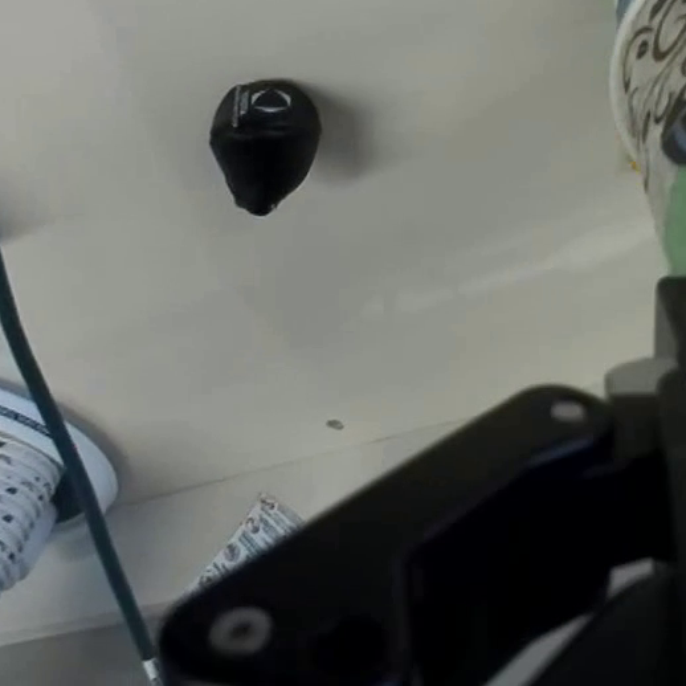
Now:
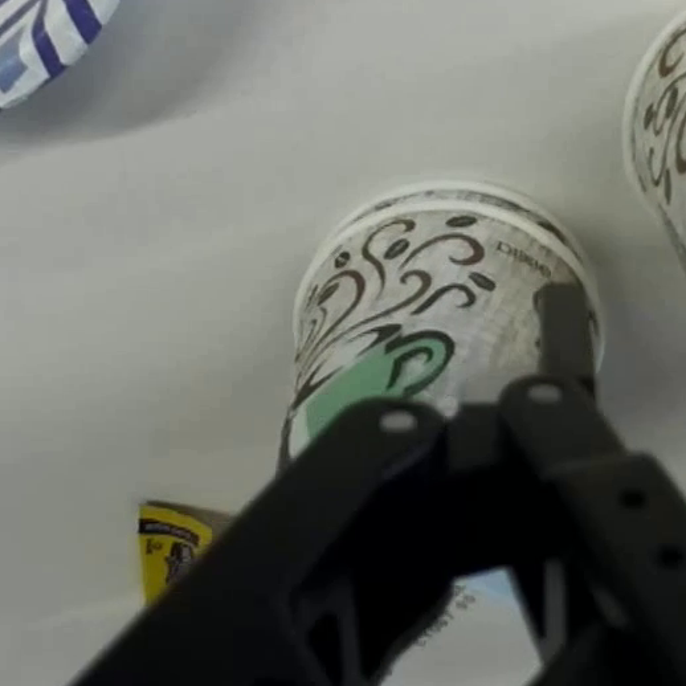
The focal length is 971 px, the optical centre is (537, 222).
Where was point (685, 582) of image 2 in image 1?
on the gripper
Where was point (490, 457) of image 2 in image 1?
on the gripper
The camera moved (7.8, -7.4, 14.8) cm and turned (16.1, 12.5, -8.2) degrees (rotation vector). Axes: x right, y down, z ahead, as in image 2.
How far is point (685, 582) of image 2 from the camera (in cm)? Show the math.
In image 1: it moves with the camera, so can't triangulate
Depth ≈ 8.5 cm
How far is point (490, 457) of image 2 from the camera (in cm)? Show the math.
In image 1: it moves with the camera, so can't triangulate
Depth ≈ 12.0 cm
